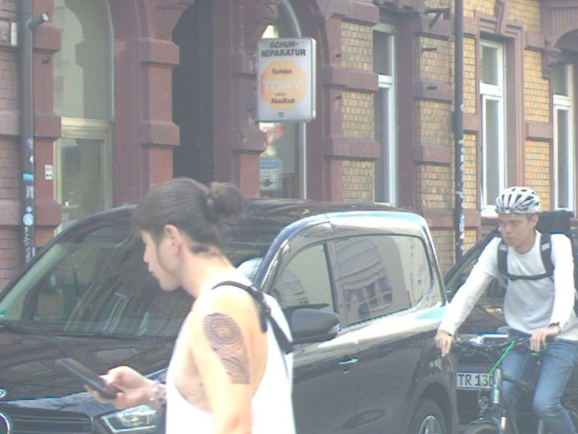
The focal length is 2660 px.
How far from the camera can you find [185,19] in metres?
22.9

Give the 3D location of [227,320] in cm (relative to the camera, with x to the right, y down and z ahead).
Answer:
(-13, 23, 585)

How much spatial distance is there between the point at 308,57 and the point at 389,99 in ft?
10.2

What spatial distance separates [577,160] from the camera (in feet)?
107

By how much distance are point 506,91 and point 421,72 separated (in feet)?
7.90

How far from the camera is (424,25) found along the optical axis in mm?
28662

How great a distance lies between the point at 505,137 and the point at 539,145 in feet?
2.69

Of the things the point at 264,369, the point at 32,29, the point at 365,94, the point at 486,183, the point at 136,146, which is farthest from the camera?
the point at 486,183

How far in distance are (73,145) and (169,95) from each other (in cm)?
170

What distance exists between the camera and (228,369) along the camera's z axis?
19.2 ft

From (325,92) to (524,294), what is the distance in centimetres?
1107

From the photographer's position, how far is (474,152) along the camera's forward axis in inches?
1153

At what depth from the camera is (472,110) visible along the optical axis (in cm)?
2940

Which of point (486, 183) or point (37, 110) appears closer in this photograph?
point (37, 110)

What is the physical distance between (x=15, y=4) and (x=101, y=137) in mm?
1948

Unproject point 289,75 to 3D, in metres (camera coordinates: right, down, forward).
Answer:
(0.00, -1.28, 24.36)

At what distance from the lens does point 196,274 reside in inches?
240

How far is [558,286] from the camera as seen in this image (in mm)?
13318

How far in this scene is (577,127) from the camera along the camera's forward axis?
3289 cm

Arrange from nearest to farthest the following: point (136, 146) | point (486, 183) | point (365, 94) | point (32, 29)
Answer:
point (32, 29) < point (136, 146) < point (365, 94) < point (486, 183)

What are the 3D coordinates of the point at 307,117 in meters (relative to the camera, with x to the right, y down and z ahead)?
(0.17, -0.90, 24.32)

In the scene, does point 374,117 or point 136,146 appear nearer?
point 136,146
